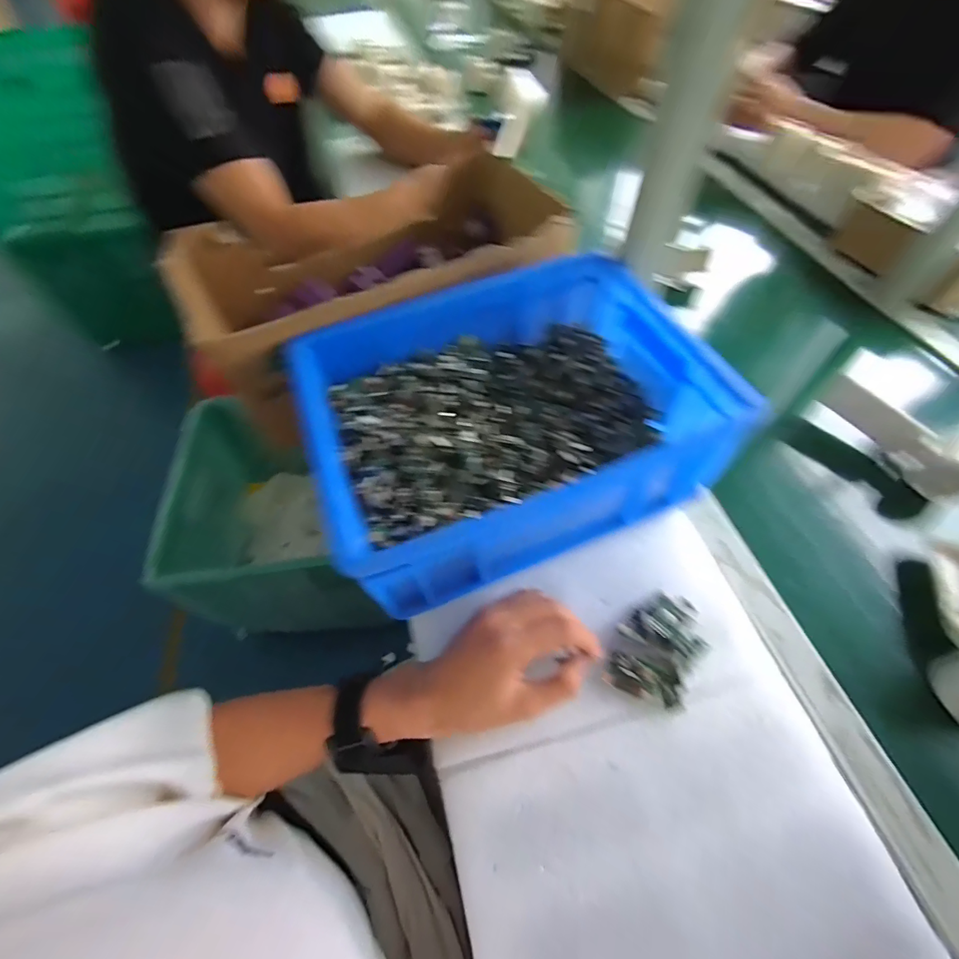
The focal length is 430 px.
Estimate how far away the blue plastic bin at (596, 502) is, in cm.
41.7
